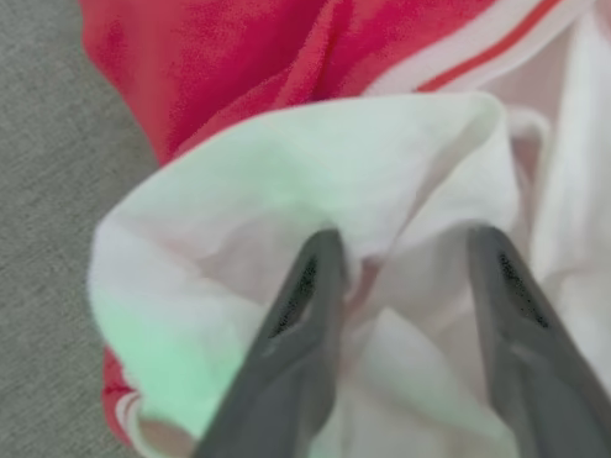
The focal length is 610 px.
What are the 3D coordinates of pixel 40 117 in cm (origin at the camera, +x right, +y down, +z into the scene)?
(-6.3, -2.7, 15.6)

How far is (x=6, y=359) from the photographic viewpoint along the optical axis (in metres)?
0.162

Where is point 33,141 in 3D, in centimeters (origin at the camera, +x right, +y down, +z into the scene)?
(-6.5, -2.2, 15.7)

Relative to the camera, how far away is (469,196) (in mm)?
95

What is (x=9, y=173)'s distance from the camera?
15.8 centimetres

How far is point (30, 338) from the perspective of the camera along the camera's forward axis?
0.530ft

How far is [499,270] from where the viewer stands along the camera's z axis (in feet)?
0.279

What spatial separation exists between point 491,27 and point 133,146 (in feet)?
0.308

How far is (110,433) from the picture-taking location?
164mm

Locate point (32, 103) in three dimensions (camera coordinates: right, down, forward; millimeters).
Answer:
(-65, -31, 156)

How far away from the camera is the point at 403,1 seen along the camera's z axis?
102 mm

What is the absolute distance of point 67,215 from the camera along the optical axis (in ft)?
0.519

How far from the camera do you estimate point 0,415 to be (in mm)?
164

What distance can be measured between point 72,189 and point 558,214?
0.378ft
